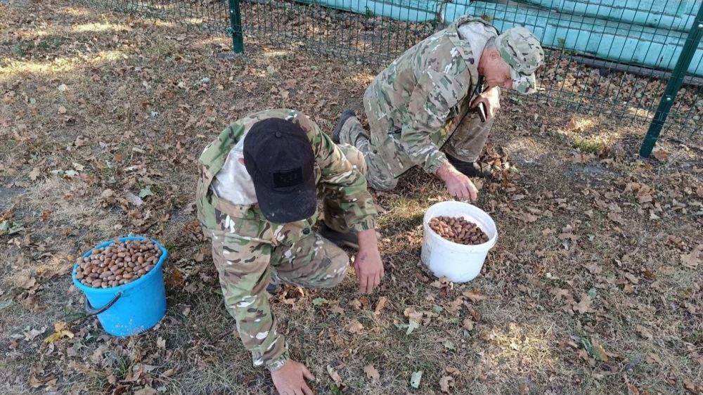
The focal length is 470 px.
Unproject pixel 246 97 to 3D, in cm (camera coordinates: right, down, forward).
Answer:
(-126, -120, 566)

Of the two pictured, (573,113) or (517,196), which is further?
(573,113)

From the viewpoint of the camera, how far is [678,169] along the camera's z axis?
4723 millimetres

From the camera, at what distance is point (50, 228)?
12.8 ft

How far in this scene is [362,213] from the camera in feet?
9.39

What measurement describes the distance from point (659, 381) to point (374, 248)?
78.7 inches

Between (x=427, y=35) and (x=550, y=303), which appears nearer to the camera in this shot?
(x=550, y=303)

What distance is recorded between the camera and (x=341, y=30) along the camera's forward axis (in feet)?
23.8

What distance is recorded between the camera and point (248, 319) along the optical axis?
237 cm

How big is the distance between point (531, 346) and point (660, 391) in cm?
79

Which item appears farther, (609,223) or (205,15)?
(205,15)

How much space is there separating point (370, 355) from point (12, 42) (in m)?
6.89

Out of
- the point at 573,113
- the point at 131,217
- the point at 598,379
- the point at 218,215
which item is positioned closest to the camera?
the point at 218,215

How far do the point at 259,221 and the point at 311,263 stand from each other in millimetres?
768

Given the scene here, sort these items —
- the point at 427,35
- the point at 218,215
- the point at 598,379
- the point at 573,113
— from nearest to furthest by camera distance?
the point at 218,215 < the point at 598,379 < the point at 573,113 < the point at 427,35

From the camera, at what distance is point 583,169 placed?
4.71m

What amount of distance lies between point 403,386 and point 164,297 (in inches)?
65.6

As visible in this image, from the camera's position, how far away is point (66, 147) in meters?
4.77

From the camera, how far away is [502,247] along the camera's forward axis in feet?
12.6

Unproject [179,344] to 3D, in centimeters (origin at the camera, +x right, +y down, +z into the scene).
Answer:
(-112, 96, 310)

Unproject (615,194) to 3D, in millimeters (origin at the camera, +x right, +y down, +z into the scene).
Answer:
(2445, -29, 4387)

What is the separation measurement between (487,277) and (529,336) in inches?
21.0

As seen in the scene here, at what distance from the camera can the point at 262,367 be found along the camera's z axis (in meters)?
2.98
